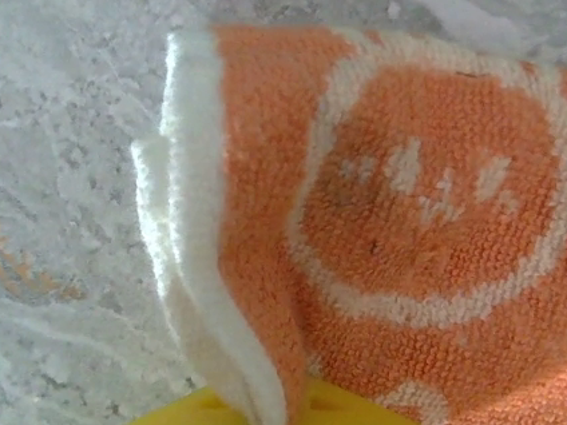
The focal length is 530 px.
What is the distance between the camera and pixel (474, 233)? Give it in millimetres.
91
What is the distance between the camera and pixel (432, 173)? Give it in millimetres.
88
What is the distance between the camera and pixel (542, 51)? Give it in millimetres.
96
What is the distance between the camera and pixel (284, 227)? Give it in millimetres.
86
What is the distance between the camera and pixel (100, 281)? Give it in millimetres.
88
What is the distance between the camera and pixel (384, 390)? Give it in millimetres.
93
